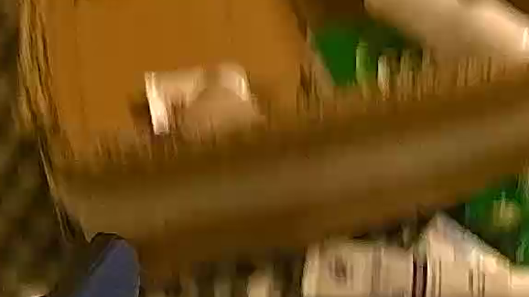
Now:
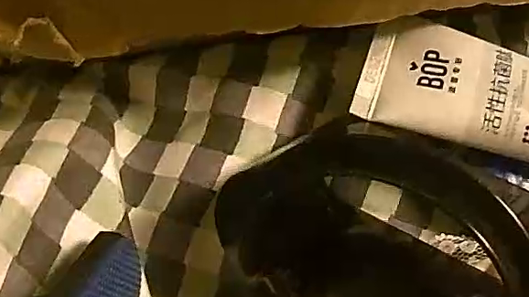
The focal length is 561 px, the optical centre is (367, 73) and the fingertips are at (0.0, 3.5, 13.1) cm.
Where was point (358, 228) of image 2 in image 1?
out of view
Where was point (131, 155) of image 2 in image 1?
out of view
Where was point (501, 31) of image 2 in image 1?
[387, 230]
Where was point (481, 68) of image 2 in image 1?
[365, 267]
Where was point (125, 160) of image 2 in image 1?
out of view
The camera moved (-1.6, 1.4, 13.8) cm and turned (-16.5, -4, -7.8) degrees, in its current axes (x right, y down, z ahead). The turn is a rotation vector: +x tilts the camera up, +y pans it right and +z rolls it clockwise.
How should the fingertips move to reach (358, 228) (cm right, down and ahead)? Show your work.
Match in image 1: out of view, so can't triangulate
Depth by eye ≈ 10.9 cm
Right of the camera = (x − centre x) × depth ÷ focal length = (358 − 367) × 10.9 ÷ 561 = -0.2 cm
Down from the camera = (y − centre y) × depth ÷ focal length = (228 − 73) × 10.9 ÷ 561 = 3.0 cm
Offset = (right, down, depth) − fingertips = (-0.2, 3.0, 10.9) − (0.0, 3.5, 13.1) = (-0.2, -0.5, -2.2) cm
Between the fingers? yes
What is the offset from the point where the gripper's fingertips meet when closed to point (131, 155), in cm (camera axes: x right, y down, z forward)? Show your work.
Match in image 1: out of view, so can't triangulate
Depth by eye ≈ 13.8 cm
Right of the camera ≈ -6.2 cm
Down from the camera ≈ 2.2 cm
Offset = (right, down, depth) − fingertips = (-6.2, 2.2, 13.8) − (0.0, 3.5, 13.1) = (-6.2, -1.3, 0.7) cm
Between the fingers? no
